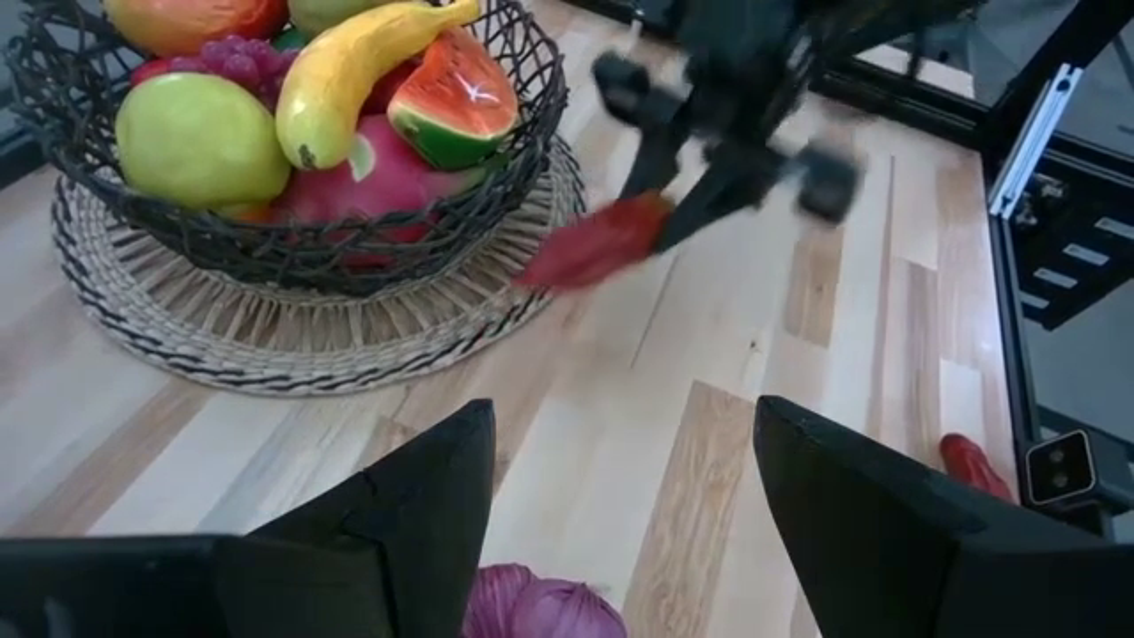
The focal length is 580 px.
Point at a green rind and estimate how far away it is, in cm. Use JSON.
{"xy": [450, 147], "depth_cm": 33.9}
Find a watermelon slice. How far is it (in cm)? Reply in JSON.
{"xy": [454, 105], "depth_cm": 34.1}
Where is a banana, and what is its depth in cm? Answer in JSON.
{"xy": [357, 52], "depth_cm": 31.5}
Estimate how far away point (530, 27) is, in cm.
44.2
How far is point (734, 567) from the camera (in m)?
0.33
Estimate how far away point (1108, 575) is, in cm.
4.2
